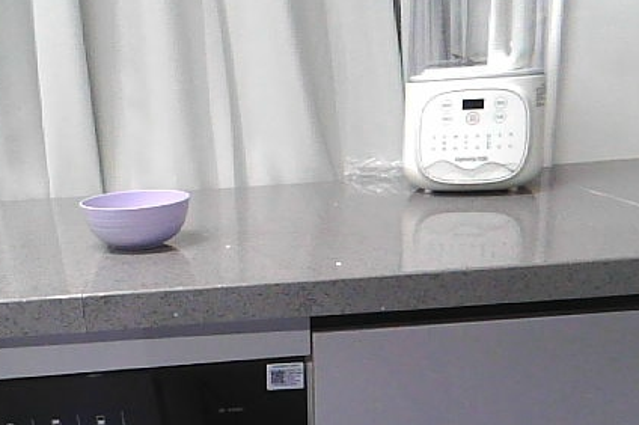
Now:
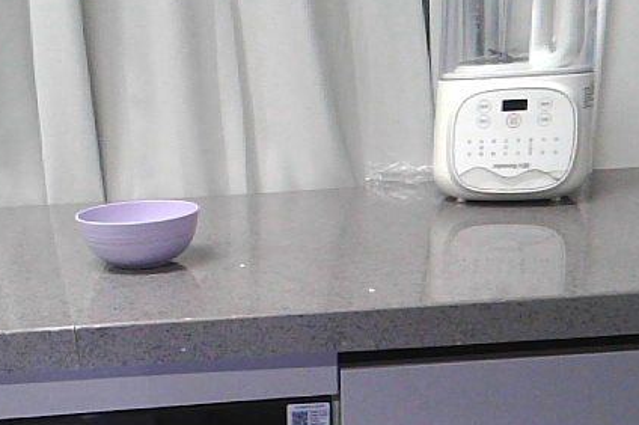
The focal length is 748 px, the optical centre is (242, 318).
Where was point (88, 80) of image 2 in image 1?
[87, 84]
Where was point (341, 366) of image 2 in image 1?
[313, 330]
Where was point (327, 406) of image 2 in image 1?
[302, 365]
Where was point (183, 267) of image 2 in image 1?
[174, 248]
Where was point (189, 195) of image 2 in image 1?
[181, 187]
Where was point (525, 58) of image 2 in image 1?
[484, 61]
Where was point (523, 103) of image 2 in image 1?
[481, 102]
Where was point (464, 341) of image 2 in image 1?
[419, 306]
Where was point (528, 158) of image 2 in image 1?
[486, 152]
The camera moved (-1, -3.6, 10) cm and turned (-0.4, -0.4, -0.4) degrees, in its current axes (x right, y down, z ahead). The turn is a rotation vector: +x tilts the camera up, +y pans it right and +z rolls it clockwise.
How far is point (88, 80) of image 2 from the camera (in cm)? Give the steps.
In image 1: (87, 84)
Lens distortion: small
Corrected for the turn = (87, 84) rotated by (0.4, 0.4, 0.4) degrees = (94, 78)
Disparity in x = 94 - 88 = 6 px, too small to triangulate
Depth by eye ≈ 117.8 cm
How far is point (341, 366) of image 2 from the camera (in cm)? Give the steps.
In image 1: (313, 330)
Lens distortion: small
Corrected for the turn = (313, 330) rotated by (0.4, 0.4, 0.4) degrees = (318, 325)
Disparity in y = 325 - 366 = -41 px
Pixels from centre = 325 - 318 = 7 px
Depth = (focal length · move down - pixels from centre · move ahead) / disparity = (748 · (-3.6) - 7 · 10) / (-41) = (-2692.8 - 70) / (-41) = -2762.8 / (-41) = 67.4 cm
